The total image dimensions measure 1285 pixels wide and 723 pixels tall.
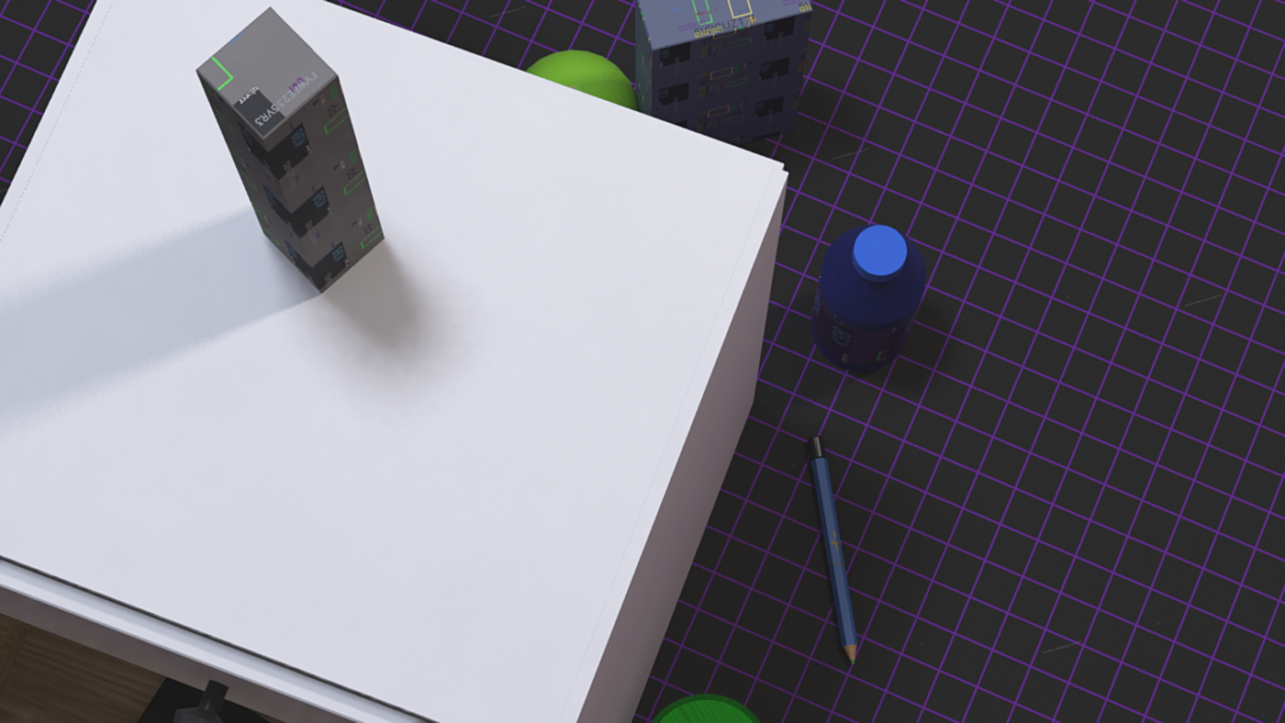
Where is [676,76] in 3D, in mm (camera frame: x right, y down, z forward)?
(20, -165, 1577)

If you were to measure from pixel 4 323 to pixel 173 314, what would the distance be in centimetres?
7.8

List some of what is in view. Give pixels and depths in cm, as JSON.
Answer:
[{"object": "box", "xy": [722, 65], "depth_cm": 158.0}]

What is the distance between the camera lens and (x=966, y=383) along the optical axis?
1.675 metres

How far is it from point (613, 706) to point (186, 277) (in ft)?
1.084

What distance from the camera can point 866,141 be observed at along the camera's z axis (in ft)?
5.639

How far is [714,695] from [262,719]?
9.86 inches

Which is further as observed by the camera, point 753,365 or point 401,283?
point 753,365

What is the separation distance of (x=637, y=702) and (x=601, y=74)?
0.380 m

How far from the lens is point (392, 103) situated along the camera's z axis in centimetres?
128.3

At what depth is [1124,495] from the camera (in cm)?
165.6

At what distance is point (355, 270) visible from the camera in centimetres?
126.0

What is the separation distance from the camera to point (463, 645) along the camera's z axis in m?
1.212

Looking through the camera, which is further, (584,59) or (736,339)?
(584,59)

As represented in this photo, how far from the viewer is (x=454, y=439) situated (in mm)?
1238

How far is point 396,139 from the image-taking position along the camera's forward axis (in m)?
1.278

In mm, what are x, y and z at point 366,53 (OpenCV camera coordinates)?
(-131, -146, 1290)

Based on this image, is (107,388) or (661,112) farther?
(661,112)
